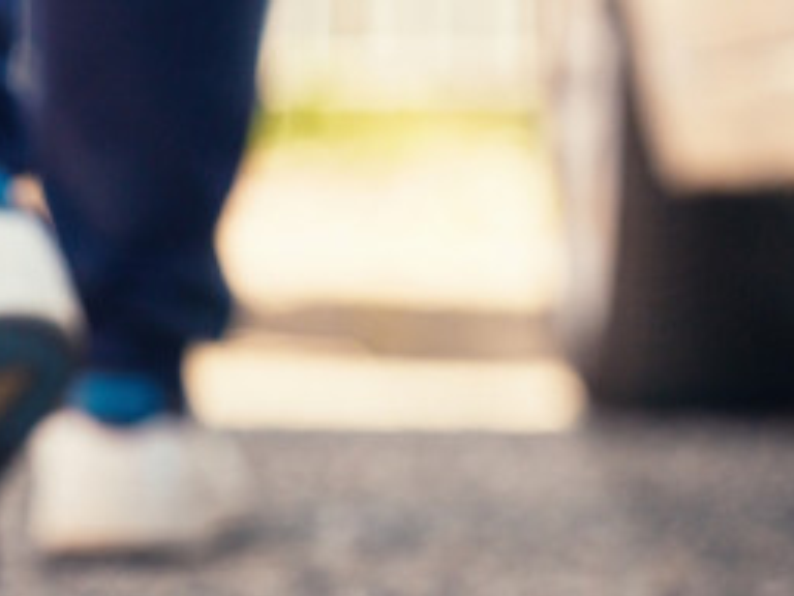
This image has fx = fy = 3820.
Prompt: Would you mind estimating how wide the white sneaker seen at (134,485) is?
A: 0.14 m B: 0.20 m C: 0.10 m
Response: C: 0.10 m

